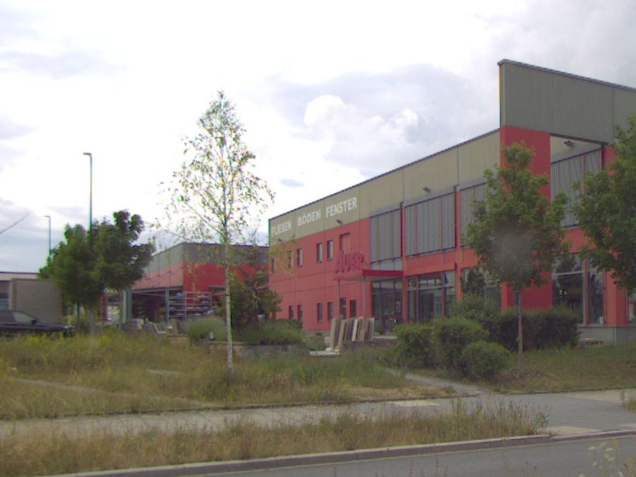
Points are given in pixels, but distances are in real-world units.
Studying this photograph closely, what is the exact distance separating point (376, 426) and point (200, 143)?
8.57 meters

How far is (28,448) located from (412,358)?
592 inches

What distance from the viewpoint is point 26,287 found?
40.8 m

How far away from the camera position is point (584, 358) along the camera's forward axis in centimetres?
2239

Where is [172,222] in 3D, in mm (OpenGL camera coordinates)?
(-3289, 330, -18009)

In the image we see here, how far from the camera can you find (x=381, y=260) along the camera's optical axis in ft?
173

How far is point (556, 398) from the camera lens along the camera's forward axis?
49.5 feet

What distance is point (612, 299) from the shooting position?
32.1 m

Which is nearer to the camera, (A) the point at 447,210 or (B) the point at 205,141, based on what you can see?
(B) the point at 205,141

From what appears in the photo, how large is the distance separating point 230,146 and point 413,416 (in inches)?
319

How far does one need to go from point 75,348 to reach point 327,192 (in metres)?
41.9

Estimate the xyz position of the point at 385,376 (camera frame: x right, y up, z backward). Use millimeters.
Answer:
(1694, -3359, -18521)

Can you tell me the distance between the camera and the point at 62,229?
156 feet

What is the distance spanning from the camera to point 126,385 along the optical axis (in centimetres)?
1715

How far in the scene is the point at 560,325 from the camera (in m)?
28.5

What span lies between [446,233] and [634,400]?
102ft

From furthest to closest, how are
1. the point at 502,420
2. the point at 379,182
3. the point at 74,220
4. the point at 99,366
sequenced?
the point at 379,182
the point at 74,220
the point at 99,366
the point at 502,420

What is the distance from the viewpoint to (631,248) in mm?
23033

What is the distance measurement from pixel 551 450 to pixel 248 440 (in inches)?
150

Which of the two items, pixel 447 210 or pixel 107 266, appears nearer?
pixel 107 266

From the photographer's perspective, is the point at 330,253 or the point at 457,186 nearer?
the point at 457,186

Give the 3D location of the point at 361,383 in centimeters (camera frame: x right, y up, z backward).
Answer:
(105, -333, -1766)

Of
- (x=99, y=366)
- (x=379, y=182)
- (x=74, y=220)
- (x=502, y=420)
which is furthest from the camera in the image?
(x=379, y=182)
